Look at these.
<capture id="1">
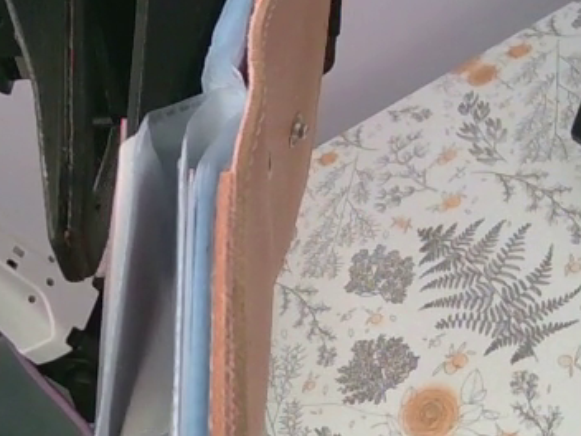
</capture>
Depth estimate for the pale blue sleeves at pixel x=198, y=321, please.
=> around 0.070 meters
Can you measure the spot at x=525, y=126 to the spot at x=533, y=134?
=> around 0.015 meters
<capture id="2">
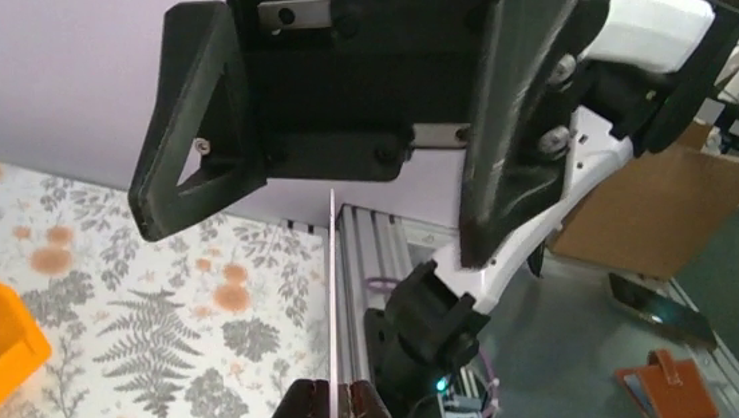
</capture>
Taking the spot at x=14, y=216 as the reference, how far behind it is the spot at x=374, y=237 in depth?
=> around 0.207 meters
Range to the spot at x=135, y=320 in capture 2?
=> around 0.568 meters
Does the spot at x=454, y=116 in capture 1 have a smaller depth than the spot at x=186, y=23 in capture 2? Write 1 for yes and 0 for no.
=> 0
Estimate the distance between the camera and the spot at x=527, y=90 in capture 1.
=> around 0.654 meters
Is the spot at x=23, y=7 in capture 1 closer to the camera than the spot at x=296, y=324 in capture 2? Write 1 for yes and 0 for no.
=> 1
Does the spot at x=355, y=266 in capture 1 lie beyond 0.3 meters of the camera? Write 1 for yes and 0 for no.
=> 1
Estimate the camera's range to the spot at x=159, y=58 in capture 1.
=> around 0.134 meters
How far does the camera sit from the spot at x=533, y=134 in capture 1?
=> around 0.613 meters
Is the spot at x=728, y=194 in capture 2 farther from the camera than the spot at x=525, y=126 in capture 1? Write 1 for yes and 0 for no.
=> 1
